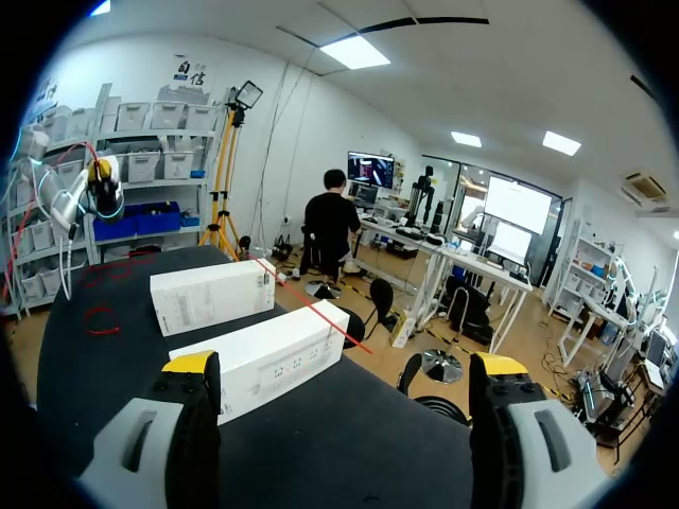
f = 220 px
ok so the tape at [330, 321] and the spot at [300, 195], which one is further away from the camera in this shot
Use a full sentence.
Given the tape at [330, 321] and the spot at [300, 195], the farther one from the lens is the spot at [300, 195].

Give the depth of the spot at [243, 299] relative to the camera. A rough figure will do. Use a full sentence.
The spot at [243, 299] lies at roughly 0.4 meters from the camera.

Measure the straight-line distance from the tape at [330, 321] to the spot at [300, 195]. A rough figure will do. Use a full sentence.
In the real scene, the tape at [330, 321] and the spot at [300, 195] are separated by 3.0 meters, point to point.

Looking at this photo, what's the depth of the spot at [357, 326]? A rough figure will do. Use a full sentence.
The distance between the lens and the spot at [357, 326] is 1.1 meters.

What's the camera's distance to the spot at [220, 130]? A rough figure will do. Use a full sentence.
The picture puts the spot at [220, 130] at a depth of 1.5 meters.

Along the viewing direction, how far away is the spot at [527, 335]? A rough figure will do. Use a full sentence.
The camera sees the spot at [527, 335] at a depth of 1.9 meters.

